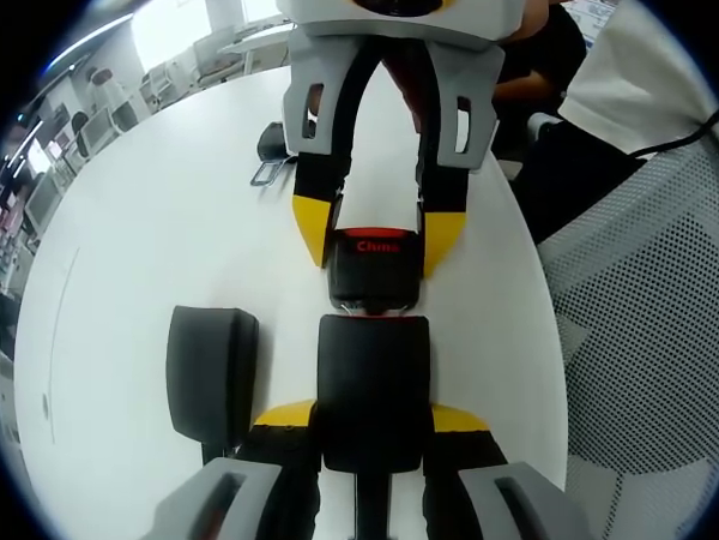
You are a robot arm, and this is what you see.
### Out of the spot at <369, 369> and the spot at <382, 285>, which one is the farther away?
The spot at <382, 285>.

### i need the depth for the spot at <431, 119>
9.7 cm.

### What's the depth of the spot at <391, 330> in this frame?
10.3 cm.

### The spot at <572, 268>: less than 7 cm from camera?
No.

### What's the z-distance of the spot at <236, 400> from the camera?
10.6 cm.

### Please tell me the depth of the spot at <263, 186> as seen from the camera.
19.5 cm.

